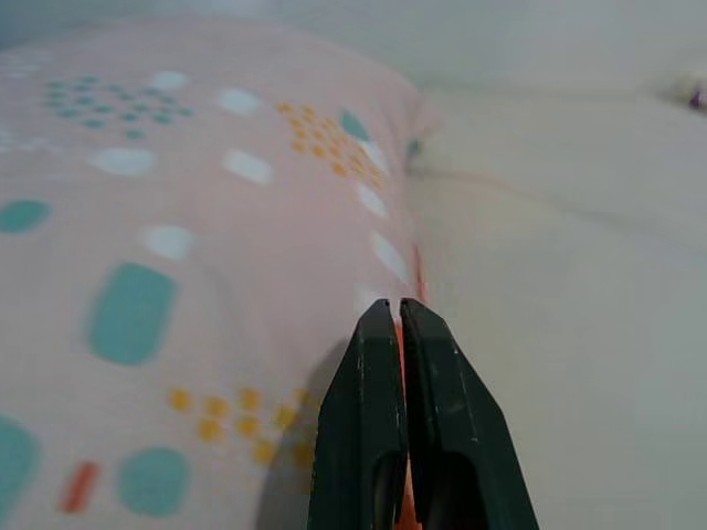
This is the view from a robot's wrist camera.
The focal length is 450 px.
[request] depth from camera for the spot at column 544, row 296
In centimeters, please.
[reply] 37.2 cm
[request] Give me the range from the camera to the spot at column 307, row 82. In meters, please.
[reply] 0.250 m
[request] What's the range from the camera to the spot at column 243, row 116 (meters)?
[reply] 0.202 m
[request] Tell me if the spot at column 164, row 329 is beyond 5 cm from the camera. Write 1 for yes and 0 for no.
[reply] 1
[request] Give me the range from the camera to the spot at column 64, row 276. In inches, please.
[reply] 3.9 in
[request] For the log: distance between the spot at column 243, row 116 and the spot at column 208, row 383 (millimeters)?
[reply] 139 mm
